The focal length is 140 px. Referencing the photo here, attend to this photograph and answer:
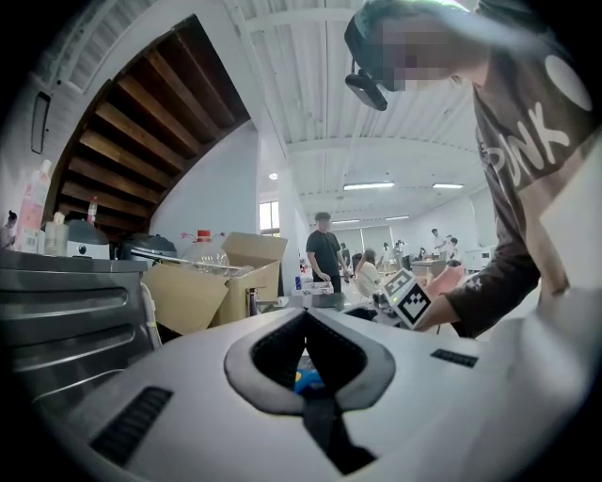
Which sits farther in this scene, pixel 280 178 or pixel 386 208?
pixel 386 208

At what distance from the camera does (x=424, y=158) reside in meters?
2.189

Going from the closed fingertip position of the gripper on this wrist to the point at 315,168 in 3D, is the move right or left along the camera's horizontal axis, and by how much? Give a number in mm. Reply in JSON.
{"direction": "right", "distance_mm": 259}

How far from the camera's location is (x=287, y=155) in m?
2.011

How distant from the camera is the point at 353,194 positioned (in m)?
3.545

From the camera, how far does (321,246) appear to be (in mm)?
1867

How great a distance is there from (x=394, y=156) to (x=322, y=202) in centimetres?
212.5

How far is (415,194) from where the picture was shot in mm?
3428

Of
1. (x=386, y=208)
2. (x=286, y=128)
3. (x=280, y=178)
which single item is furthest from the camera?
(x=386, y=208)

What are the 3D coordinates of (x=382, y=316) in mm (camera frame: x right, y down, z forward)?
(146, 143, 221)

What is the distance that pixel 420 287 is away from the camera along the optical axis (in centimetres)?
19.2

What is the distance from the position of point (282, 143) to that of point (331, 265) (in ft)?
5.929

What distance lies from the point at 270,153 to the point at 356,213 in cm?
314.0

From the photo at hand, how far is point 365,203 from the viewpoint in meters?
4.005

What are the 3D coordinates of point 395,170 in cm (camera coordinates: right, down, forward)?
(213.6, -156.0, 274.2)

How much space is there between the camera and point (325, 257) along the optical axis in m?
1.870

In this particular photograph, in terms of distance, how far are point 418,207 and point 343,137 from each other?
3.831 metres

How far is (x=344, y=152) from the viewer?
221.3 cm

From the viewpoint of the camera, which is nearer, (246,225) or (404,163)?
(246,225)

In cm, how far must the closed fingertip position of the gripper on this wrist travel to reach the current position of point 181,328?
46.0

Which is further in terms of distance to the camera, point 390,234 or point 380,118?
point 390,234

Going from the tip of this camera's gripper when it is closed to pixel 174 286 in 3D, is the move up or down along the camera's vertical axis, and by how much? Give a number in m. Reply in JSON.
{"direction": "down", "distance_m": 0.134}

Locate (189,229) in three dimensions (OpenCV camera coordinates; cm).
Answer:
(-123.7, -10.5, 131.9)

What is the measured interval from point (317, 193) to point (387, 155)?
1981 mm

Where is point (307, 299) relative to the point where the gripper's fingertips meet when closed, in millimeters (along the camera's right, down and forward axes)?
(25, 373, 834)

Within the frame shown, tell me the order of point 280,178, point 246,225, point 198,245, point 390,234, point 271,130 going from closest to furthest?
point 198,245 < point 246,225 < point 271,130 < point 280,178 < point 390,234

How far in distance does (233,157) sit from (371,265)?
239.1 cm
